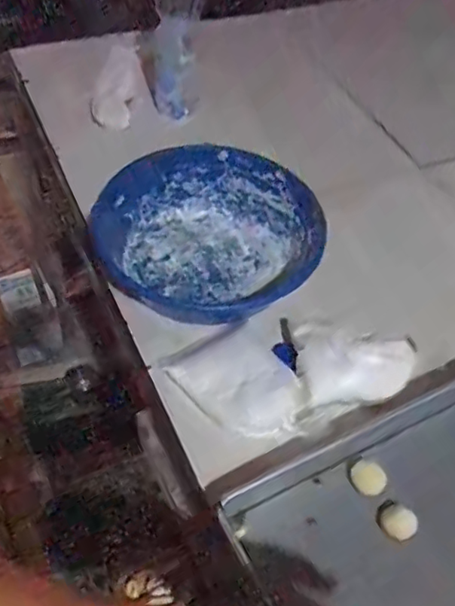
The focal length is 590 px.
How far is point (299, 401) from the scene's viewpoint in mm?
594

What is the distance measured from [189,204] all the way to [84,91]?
24.8 centimetres

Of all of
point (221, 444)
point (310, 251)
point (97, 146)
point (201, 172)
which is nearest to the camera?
point (221, 444)

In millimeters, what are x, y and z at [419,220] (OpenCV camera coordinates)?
(233, -100, 742)

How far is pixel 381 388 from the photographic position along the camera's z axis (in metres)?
0.617

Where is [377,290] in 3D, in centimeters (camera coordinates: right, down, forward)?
(18.8, -1.5, 76.3)

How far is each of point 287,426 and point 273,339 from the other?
125mm

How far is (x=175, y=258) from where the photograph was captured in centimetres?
74.5

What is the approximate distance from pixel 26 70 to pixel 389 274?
0.548m

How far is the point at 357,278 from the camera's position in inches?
30.12

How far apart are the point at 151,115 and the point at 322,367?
0.515m

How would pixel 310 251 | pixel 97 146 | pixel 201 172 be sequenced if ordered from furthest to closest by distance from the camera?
pixel 97 146 > pixel 201 172 > pixel 310 251

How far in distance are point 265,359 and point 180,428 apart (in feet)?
0.367

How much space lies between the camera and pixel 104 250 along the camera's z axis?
0.730m

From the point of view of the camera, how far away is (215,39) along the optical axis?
88.5cm

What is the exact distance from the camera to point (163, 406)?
62.0 centimetres

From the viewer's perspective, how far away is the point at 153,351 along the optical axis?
0.653 m

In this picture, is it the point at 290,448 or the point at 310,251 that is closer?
the point at 290,448

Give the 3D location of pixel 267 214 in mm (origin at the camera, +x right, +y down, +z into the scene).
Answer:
(51, -112, 770)

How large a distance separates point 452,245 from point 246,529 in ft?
1.407

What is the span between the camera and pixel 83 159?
94.0cm

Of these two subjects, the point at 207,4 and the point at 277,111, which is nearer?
the point at 207,4

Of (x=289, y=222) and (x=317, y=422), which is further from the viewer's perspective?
(x=289, y=222)
